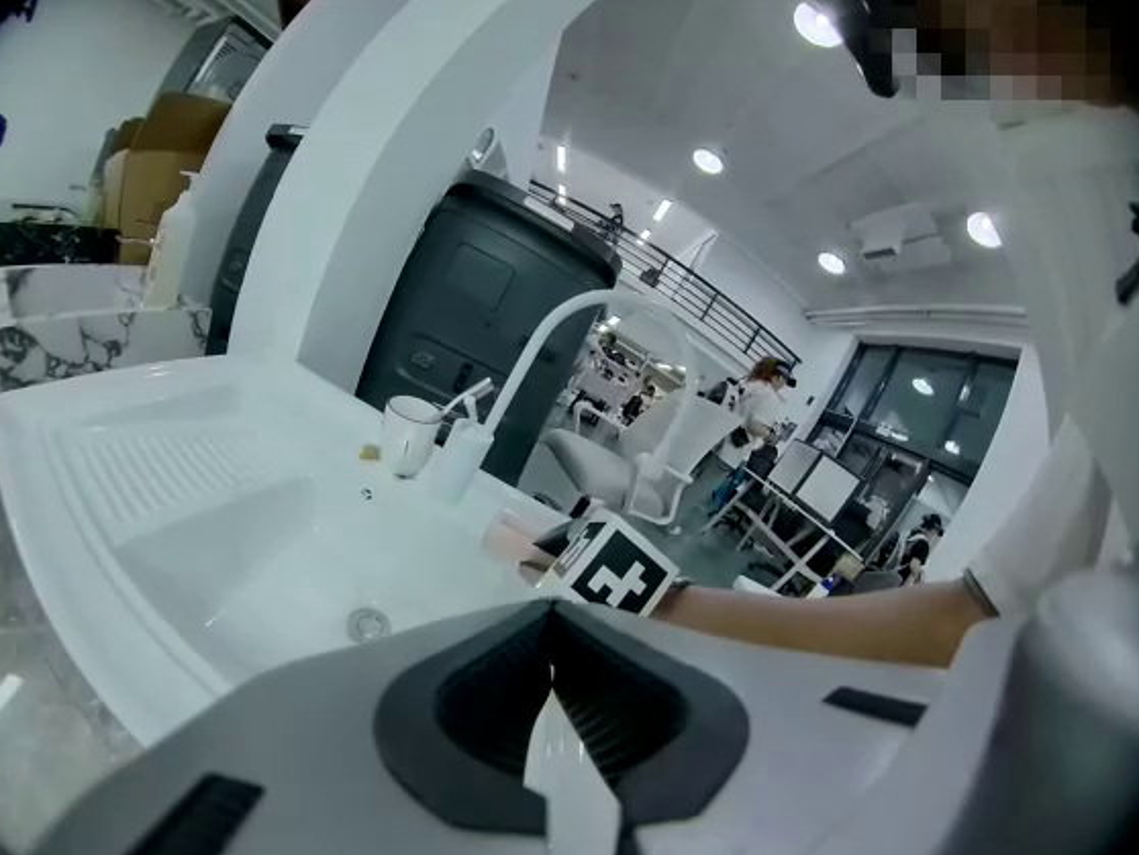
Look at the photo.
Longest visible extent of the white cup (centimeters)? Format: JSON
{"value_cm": 11.0}
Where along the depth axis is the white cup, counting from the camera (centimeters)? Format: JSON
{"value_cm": 37.0}
